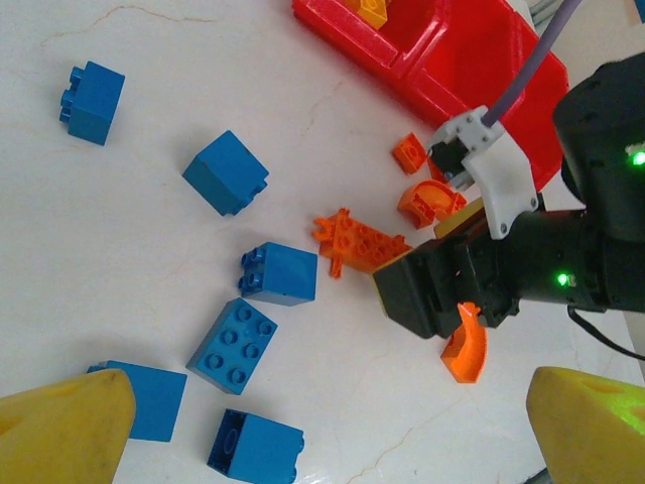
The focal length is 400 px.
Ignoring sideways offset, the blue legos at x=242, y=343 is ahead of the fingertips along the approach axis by 11.6 cm.
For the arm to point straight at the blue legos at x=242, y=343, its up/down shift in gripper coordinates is 8.4 cm down.
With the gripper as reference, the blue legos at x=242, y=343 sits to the left.
